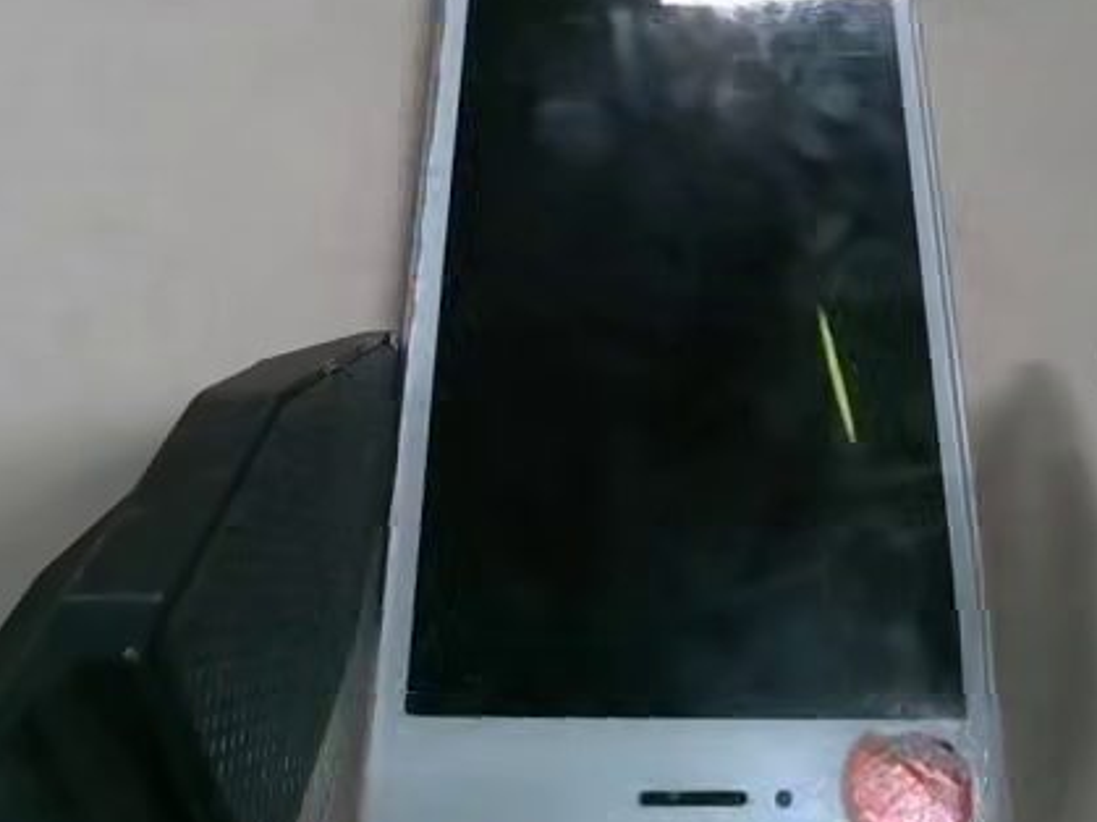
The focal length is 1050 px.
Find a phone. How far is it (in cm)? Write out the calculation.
Location: (682, 409)
Edges: (402, 381), (962, 388)
Size in the image = sqrt((962 - 402)^2 + (388 - 381)^2) = 560 px
Physical size: about 5.5 cm
Distance from the camera = focal length * physical size / size in the image = 1050 * 5.5 / 560 = 10.3 cm
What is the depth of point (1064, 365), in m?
0.110
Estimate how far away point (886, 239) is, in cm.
11.0
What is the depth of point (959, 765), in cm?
8.9
